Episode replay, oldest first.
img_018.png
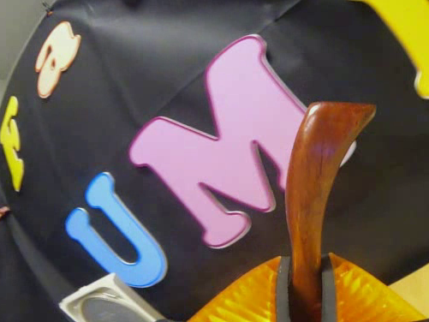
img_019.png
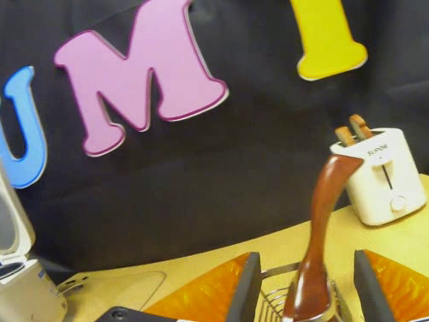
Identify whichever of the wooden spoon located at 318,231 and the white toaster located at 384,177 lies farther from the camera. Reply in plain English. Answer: The white toaster.
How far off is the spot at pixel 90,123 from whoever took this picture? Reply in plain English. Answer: The depth is 591 millimeters.
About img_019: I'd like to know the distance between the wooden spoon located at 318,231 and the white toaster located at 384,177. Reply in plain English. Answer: ~258 millimeters
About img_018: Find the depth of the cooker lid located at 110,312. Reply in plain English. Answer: Around 420 millimeters.
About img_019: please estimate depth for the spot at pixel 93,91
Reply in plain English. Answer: The spot at pixel 93,91 sits about 574 millimeters away.
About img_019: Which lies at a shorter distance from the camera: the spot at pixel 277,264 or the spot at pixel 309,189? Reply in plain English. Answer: I'd say the spot at pixel 277,264.
